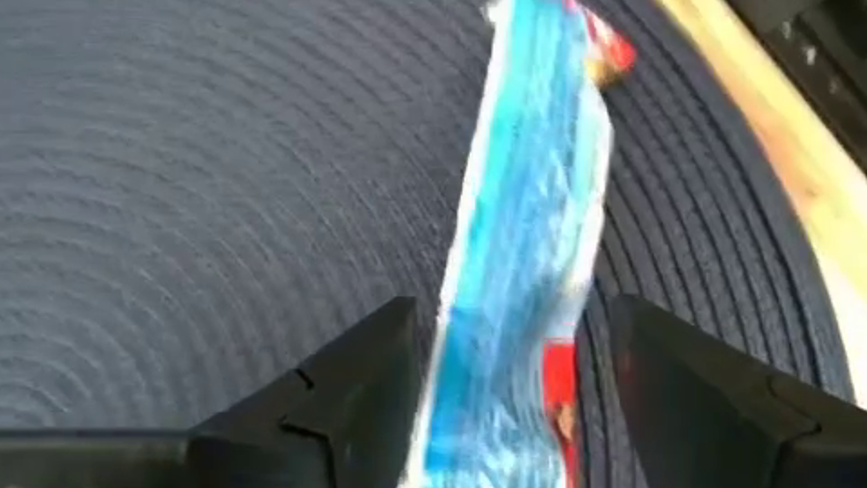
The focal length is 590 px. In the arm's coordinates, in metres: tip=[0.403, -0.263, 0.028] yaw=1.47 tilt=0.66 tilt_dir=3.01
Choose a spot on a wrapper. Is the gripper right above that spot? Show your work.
Wrapper: pixel (528, 253)
Where the gripper would land: (518, 324)
Error right in the image ≈ 0.002 m
Error up in the image ≈ 0.012 m
Image right, in the arm's axes = (cos(yaw), sin(yaw)) = (cos(1.47), sin(1.47)) = (0.101, 0.995)
Image up, in the arm's axes = (-sin(yaw), cos(yaw)) = (-0.995, 0.101)
Move = error right × image right + error up × image up = 0.002 × (0.101, 0.995) + 0.012 × (-0.995, 0.101) = (-0.012, 0.003) m
Goal = tip + move = (0.403, -0.263) + (-0.012, 0.003) = (0.391, -0.260) m
Distance to move = √((-0.012)² + 0.003²) = 0.012 m
Lined up (within 0.02 m)? 0.012 < 0.02, so yes
